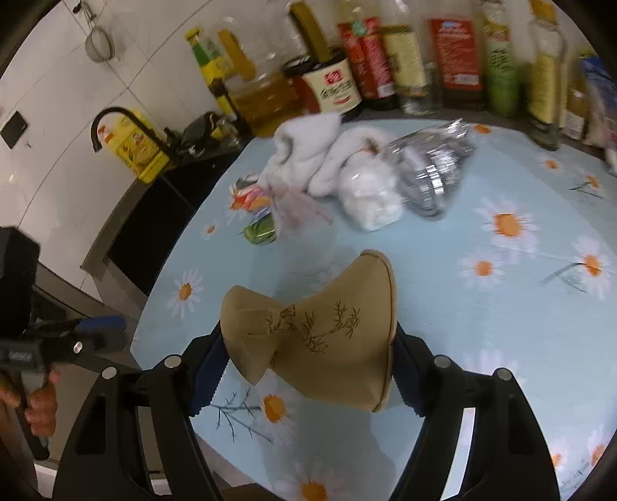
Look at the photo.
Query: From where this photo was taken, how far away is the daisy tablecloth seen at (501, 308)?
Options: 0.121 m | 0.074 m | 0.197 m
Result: 0.121 m
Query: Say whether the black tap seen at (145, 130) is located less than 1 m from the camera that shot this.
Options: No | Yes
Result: Yes
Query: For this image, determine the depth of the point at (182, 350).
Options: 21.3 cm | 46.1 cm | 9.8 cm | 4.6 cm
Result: 21.3 cm
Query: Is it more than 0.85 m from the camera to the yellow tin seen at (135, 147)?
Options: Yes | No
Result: No
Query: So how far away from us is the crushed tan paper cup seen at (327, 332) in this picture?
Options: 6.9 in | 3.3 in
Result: 3.3 in
